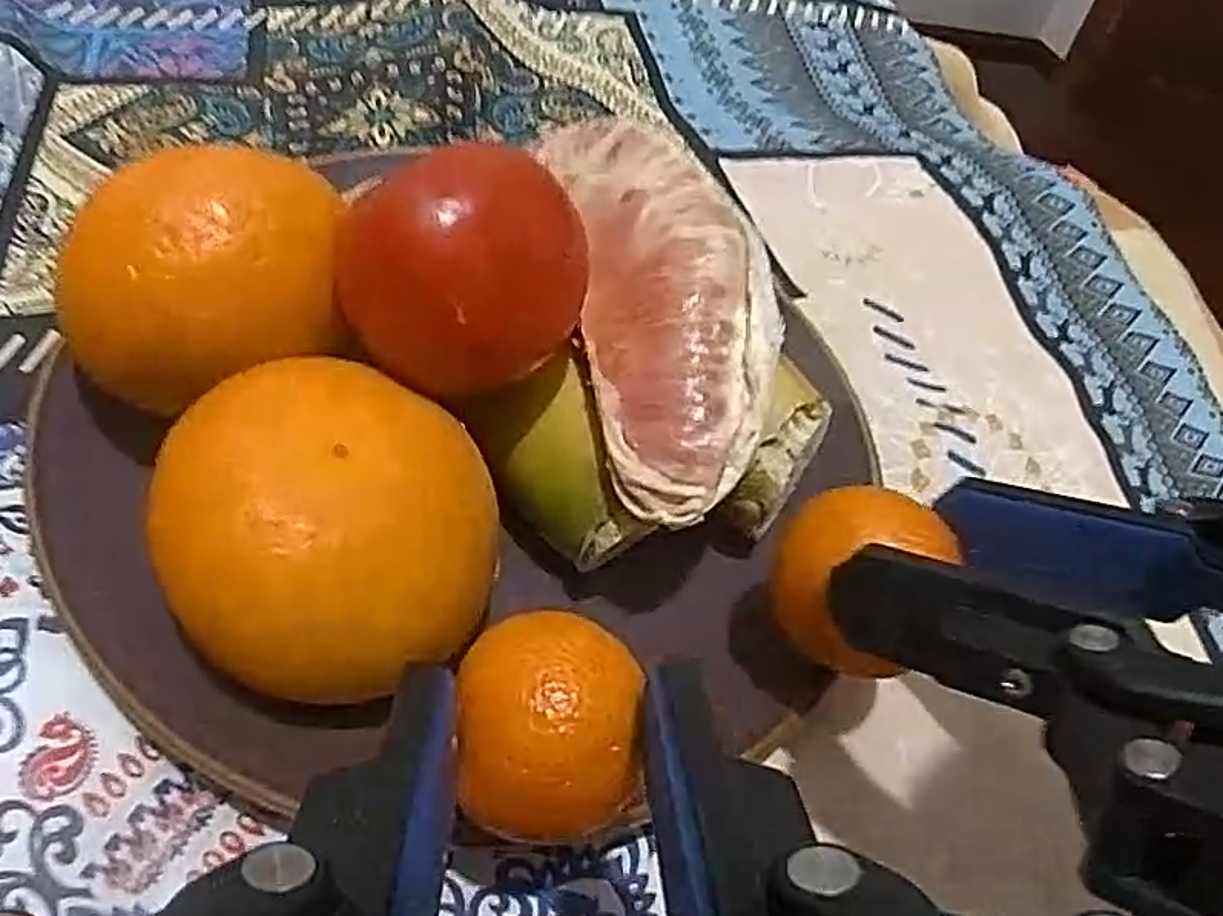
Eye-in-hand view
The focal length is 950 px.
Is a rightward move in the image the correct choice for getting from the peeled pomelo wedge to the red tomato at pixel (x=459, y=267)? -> no
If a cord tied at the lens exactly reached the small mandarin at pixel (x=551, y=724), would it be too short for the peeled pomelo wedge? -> yes
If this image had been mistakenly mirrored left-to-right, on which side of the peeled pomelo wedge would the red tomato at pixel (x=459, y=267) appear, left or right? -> right
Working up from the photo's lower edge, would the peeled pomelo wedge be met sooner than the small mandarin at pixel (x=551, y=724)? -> no
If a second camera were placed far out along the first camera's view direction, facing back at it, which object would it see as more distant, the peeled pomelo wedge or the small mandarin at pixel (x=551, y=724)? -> the small mandarin
